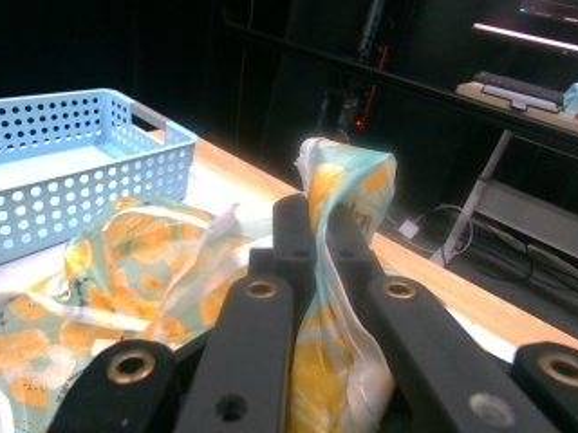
**Give me the range from the camera to pixel x=44, y=403. Tell me briefly.**
Estimated at 249 mm.

**Depth of pixel x=575, y=278 from the viewer? Tell me briefly.**
That's 1745 mm.

**Estimate depth: pixel x=326, y=285. Tell me briefly.**
About 79 mm from the camera.

**Next, the distance between pixel x=44, y=403 and pixel x=62, y=42. Tell me briefly.**
Just about 1258 mm.

**Which of the two, pixel x=4, y=213 or pixel x=418, y=42, is further from the camera? Tell me briefly.**
pixel x=418, y=42

